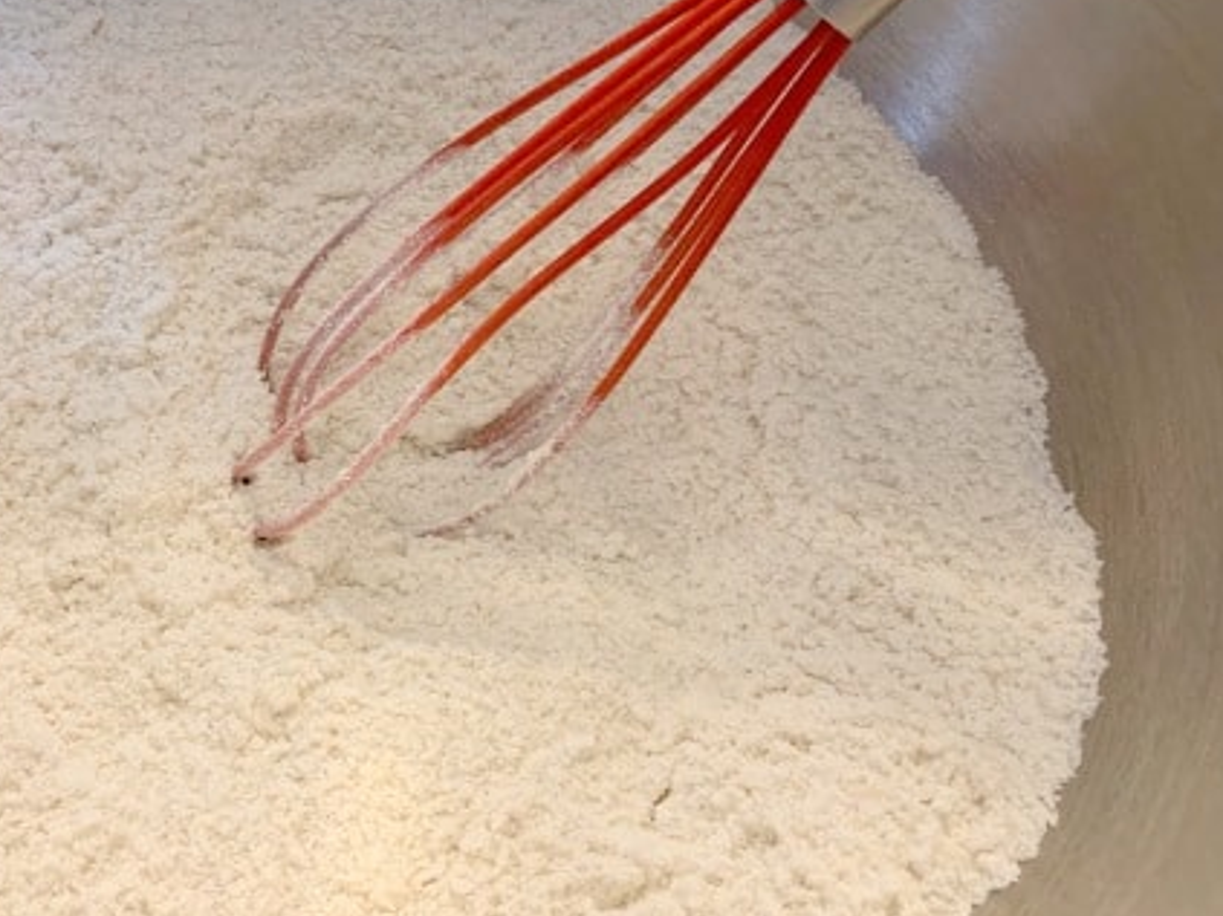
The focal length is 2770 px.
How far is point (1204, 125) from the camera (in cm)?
46.2
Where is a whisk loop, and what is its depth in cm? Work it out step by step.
Pixel: (501, 189)
Edges: (258, 524), (802, 4)
Apparent size = √((802 − 258)² + (524 − 4)²) = 753 px
Actual size ≈ 11.5 cm
Depth = focal length × actual size ÷ apparent size = 2770 × 11.5 ÷ 753 = 42.3 cm
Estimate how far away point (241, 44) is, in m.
0.496
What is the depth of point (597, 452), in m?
0.452
